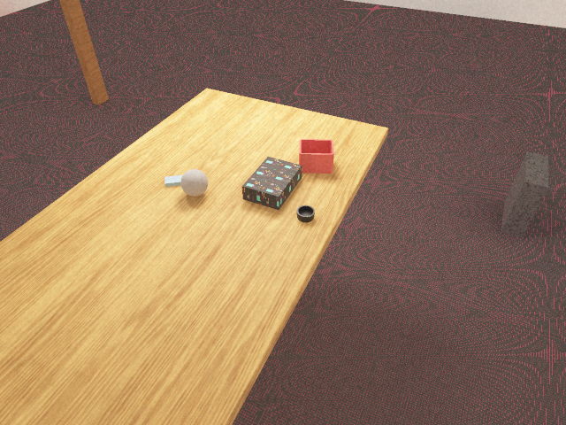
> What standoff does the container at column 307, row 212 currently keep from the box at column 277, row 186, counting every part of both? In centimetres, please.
4.6
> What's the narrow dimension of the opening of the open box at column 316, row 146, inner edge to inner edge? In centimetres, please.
6.4
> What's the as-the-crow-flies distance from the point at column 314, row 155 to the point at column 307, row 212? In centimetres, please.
17.1
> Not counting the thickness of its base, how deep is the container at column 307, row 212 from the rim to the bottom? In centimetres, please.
1.4
